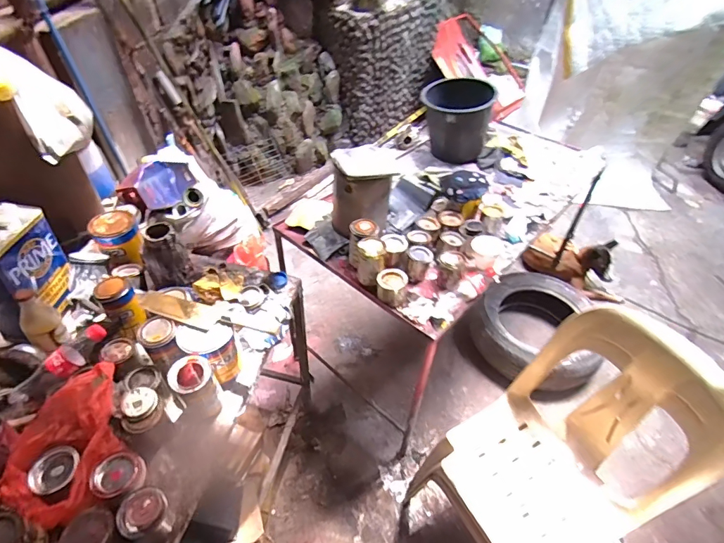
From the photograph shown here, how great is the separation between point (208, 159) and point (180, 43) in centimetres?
59.1

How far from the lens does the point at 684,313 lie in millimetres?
2023

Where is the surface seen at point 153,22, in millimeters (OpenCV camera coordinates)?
(-1015, -1208, 1974)

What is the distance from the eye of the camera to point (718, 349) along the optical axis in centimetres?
187.1

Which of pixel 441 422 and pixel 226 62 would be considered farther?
pixel 226 62

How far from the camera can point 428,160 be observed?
5.325 ft

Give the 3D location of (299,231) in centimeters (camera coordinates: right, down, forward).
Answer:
(-19.6, -12.5, 127.4)

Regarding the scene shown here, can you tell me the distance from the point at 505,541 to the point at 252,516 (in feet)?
2.267

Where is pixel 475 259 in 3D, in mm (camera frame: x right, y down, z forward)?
(325, -33, 1159)

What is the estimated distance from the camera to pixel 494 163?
1603 mm

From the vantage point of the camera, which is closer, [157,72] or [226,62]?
[157,72]

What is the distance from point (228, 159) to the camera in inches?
97.89

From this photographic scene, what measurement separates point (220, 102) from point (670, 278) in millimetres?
2735

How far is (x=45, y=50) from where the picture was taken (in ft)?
4.493

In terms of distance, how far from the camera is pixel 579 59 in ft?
7.886

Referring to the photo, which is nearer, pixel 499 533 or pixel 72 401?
pixel 72 401

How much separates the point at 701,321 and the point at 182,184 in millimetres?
2478

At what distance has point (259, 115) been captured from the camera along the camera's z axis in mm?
2562

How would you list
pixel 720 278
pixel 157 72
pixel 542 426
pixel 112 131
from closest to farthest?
pixel 542 426, pixel 112 131, pixel 157 72, pixel 720 278

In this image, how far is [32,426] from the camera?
699mm

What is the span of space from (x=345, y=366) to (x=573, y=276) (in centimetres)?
127.3

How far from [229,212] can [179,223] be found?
1.120 ft

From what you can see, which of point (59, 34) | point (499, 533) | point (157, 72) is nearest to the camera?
point (499, 533)
